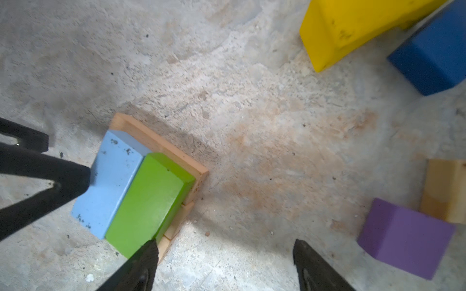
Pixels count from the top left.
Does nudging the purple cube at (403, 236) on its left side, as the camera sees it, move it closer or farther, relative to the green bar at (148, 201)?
farther

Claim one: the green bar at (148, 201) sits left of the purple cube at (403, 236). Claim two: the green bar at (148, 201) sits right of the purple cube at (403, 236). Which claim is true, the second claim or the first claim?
the first claim

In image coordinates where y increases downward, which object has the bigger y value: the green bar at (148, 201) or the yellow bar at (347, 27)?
the green bar

